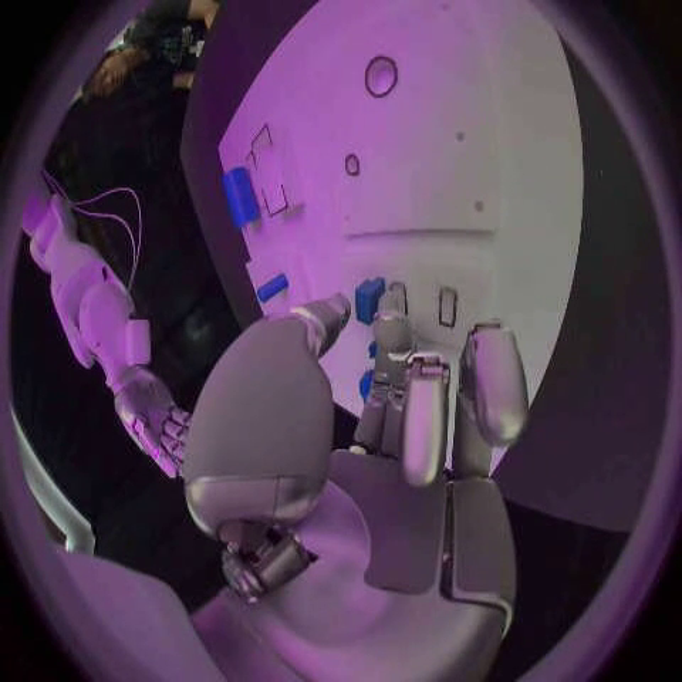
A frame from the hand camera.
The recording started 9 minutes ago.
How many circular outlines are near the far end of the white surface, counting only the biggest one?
One
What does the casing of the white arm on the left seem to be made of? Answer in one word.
Plastic
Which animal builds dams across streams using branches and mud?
Beavers build dams across streams using branches and mud.
distance camera the board near 471,171
0.077 metres
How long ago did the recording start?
9 minutes ago
Compare the depth of the spot at 372,181 and the spot at 475,175. Which is farther?
the spot at 372,181
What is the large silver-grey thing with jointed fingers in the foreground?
It is a robotic hand.
